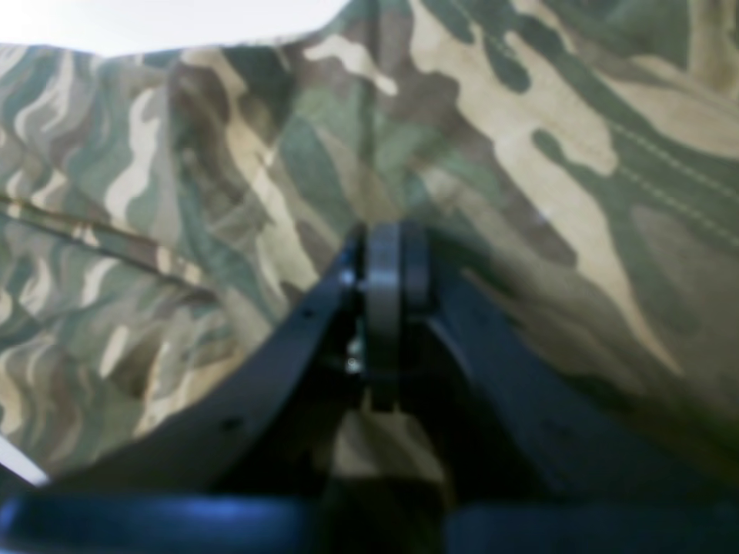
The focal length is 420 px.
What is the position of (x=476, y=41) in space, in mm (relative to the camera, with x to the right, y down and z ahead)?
(29, -64, 113)

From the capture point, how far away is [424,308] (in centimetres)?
8.6

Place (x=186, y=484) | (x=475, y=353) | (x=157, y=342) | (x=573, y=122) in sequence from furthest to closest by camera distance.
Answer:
(x=157, y=342) > (x=573, y=122) > (x=475, y=353) > (x=186, y=484)

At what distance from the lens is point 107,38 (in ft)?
0.607

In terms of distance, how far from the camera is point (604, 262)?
9.5cm

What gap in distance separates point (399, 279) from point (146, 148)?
12.3 centimetres

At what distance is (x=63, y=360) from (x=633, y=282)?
0.644 feet

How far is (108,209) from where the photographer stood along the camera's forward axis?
6.50 inches

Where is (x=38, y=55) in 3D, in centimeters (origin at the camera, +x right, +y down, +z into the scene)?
(-14.8, -9.9, 19.5)

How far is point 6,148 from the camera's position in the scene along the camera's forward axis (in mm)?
205

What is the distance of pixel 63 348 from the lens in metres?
0.170

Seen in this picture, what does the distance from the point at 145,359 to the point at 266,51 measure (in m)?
0.115

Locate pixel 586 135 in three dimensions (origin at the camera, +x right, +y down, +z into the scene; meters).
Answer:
(0.053, -0.034, 0.099)

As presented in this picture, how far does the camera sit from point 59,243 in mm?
186

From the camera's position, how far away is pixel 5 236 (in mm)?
201

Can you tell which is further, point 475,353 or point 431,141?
point 431,141

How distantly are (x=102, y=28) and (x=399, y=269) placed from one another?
0.615ft

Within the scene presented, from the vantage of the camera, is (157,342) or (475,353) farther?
(157,342)

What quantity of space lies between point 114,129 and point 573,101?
6.52 inches

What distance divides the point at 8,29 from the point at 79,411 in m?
0.196

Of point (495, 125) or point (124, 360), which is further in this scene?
point (124, 360)

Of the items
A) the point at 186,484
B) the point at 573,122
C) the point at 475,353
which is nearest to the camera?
the point at 186,484

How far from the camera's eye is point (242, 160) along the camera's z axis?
0.473 feet
